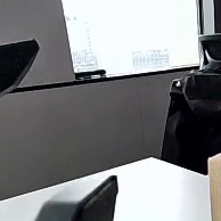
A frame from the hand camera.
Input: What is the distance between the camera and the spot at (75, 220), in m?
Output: 0.072
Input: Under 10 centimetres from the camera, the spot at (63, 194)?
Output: yep
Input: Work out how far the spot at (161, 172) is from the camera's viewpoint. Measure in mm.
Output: 914
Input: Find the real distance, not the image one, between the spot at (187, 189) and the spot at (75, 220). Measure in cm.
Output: 73.9
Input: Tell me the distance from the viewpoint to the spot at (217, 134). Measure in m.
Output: 1.083
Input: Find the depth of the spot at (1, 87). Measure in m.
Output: 0.248
